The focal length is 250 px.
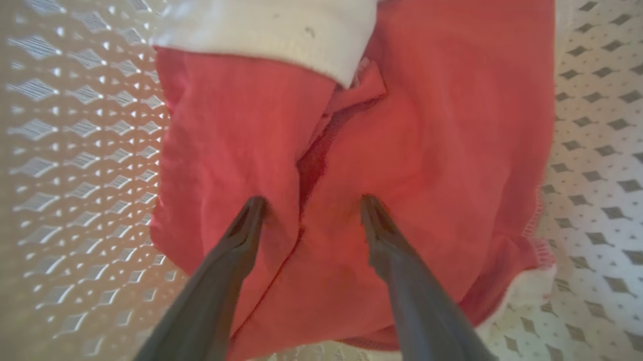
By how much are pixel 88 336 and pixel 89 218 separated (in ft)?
0.173

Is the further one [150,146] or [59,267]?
[150,146]

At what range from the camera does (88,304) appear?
103 mm

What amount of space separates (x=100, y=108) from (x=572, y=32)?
8.48 inches

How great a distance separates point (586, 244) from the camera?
100mm

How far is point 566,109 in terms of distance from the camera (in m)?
0.119

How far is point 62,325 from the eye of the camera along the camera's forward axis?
0.091 metres

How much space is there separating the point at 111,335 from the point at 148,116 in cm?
10.4

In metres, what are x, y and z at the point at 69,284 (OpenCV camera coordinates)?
(-0.102, 0.046, 0.094)

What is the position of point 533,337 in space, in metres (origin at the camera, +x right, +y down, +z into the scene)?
(0.098, 0.076, 0.105)

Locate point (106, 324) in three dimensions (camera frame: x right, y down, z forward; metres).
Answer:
(-0.099, 0.071, 0.109)

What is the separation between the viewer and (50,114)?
0.073m

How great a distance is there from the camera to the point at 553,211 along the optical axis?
11.5 cm

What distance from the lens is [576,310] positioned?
95 mm

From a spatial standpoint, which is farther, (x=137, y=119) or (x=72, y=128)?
(x=137, y=119)

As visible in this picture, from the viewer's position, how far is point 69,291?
0.309ft

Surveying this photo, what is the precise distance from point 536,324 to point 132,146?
20.0cm

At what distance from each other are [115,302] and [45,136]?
0.087 meters

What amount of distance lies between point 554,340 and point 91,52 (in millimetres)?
214

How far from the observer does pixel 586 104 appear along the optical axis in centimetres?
11.1

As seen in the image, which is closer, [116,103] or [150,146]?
[116,103]
